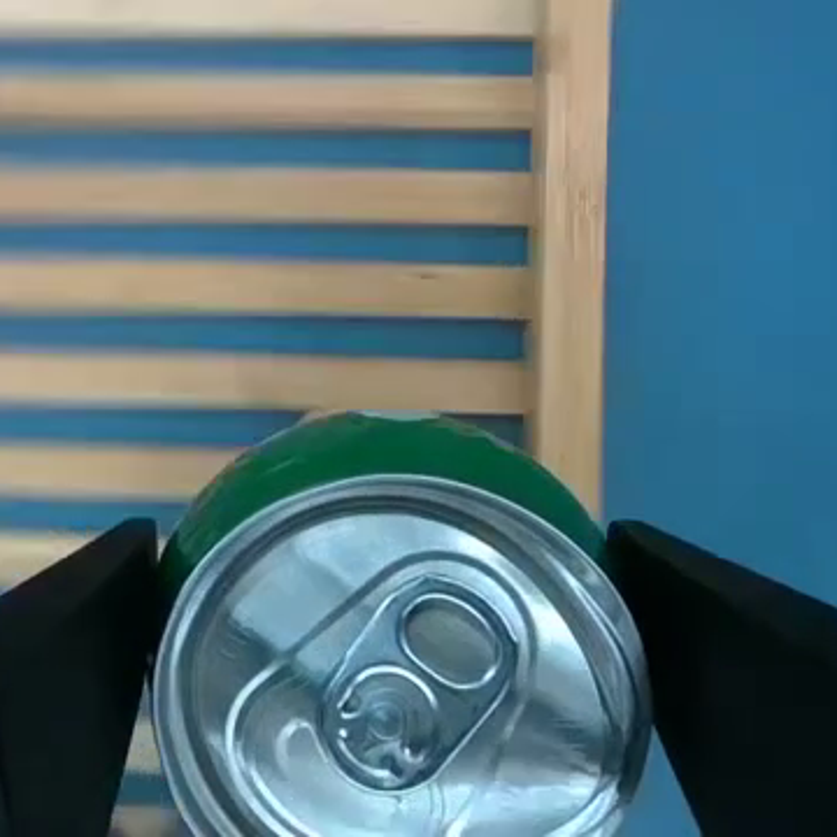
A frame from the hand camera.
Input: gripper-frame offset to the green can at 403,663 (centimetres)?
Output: right by 0.0 cm, down by 0.2 cm, back by 2.1 cm
